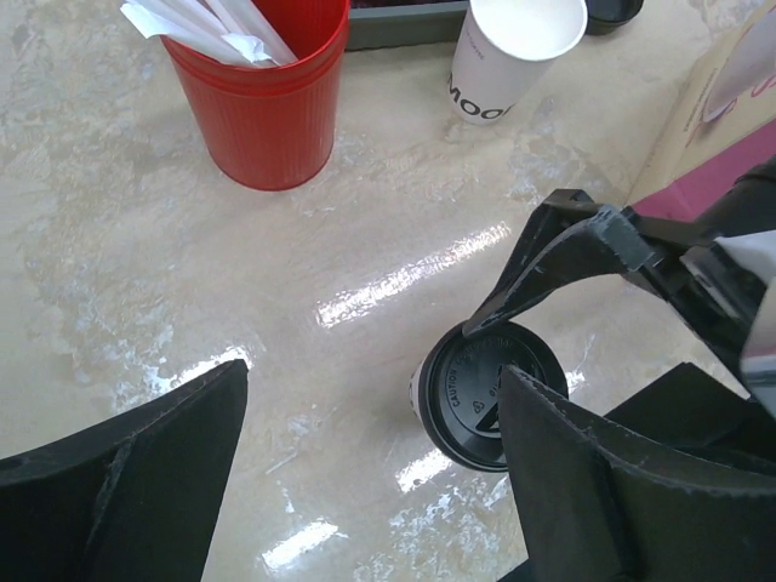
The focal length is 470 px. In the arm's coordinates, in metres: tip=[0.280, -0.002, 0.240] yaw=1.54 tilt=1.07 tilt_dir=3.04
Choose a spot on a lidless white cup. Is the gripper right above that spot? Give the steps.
Lidless white cup: at (511, 41)
Going straight down, the gripper lands at: (343, 389)
Error right in the image: about 0.107 m
Error up in the image: about 0.239 m
Image right, in the arm's axes = (cos(yaw), sin(yaw)) = (cos(1.54), sin(1.54)) = (0.031, 1.000)
Image up, in the arm's axes = (-sin(yaw), cos(yaw)) = (-1.000, 0.031)
Move = error right * image right + error up * image up = 0.107 * (0.031, 1.000) + 0.239 * (-1.000, 0.031) = (-0.236, 0.114) m
New position = tip + move = (0.280, -0.002) + (-0.236, 0.114) = (0.044, 0.112) m
Distance to move = sqrt((-0.236)^2 + 0.114^2) = 0.262 m
Lined up (within 0.02 m)? 0.262 >= 0.02, so no
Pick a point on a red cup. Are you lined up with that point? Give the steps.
Red cup: at (264, 120)
Going straight down, the gripper lands at: (343, 389)
Error right in the image: about -0.057 m
Error up in the image: about 0.158 m
Image right, in the arm's axes = (cos(yaw), sin(yaw)) = (cos(1.54), sin(1.54)) = (0.031, 1.000)
Image up, in the arm's axes = (-sin(yaw), cos(yaw)) = (-1.000, 0.031)
Move = error right * image right + error up * image up = -0.057 * (0.031, 1.000) + 0.158 * (-1.000, 0.031) = (-0.160, -0.052) m
New position = tip + move = (0.280, -0.002) + (-0.160, -0.052) = (0.120, -0.054) m
Distance to move = sqrt((-0.160)^2 + (-0.052)^2) = 0.168 m
Lined up (within 0.02 m)? 0.168 >= 0.02, so no
